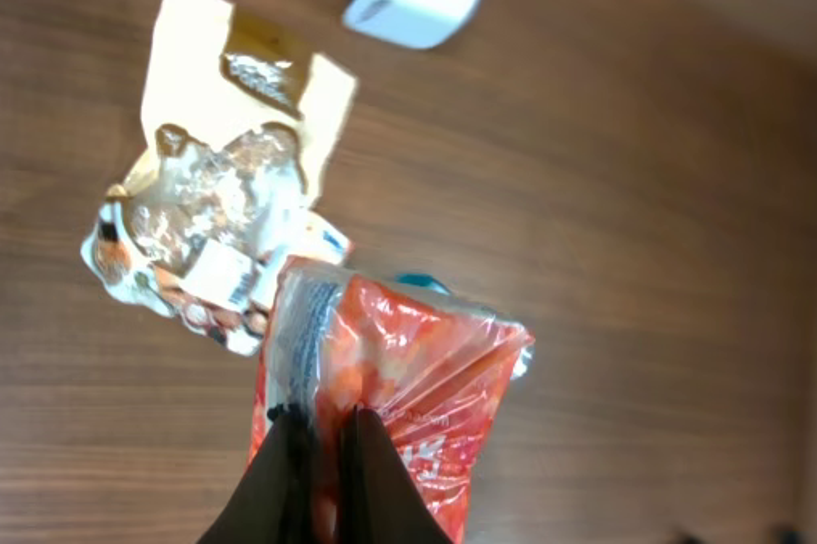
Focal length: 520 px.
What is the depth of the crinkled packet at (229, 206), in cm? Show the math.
Real size ≈ 21.7 cm
Endpoints: (190, 327), (286, 33)
Apparent size = √((286 − 190)² + (327 − 33)²) = 309 px
Distance = focal length × real size / apparent size = 520 × 21.7 / 309 = 36.5 cm
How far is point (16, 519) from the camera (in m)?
0.325
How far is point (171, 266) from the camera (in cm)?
33.4
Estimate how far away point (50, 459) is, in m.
0.332
